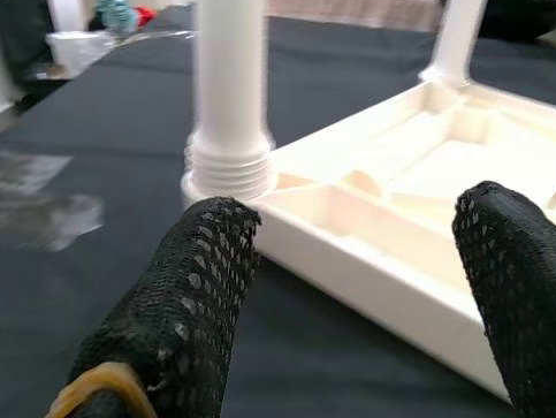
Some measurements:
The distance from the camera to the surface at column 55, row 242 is 10.8 inches.
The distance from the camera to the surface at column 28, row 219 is 11.4 inches.
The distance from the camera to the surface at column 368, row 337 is 9.0 inches.
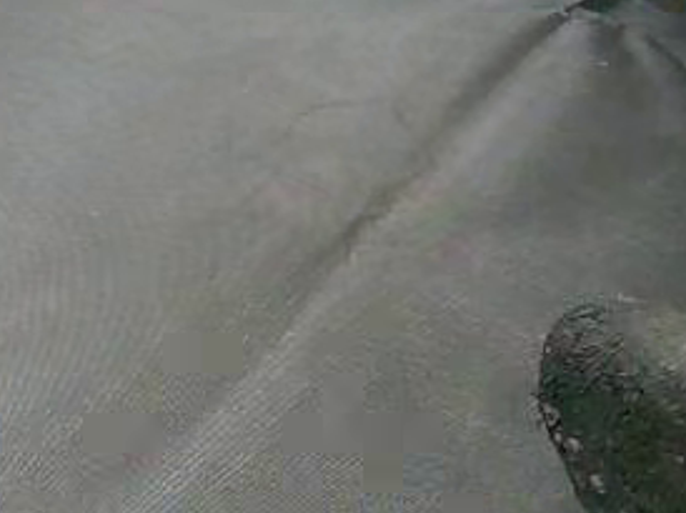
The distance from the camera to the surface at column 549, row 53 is 13.5 inches.
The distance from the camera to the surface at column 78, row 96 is 11.8 inches.
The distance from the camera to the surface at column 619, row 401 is 3.7 inches.
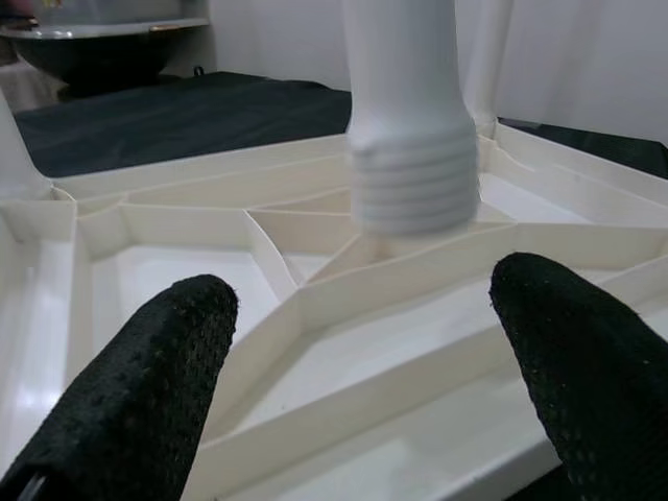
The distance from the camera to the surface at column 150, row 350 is 2.6 inches.
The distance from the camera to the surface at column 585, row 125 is 22.3 inches.
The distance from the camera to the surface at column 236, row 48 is 34.7 inches.
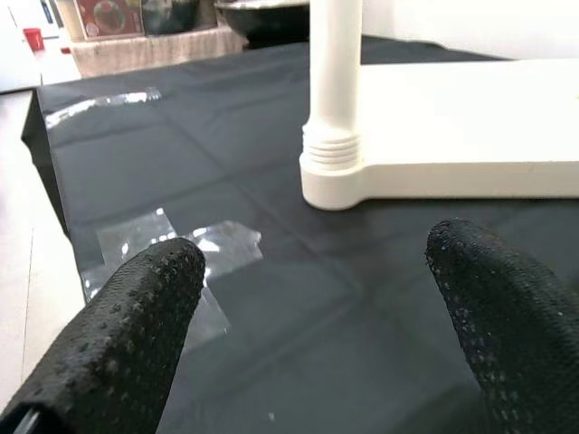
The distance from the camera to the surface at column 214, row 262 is 9.9 inches.
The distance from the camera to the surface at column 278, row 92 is 22.6 inches.
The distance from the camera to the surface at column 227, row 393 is 6.9 inches.
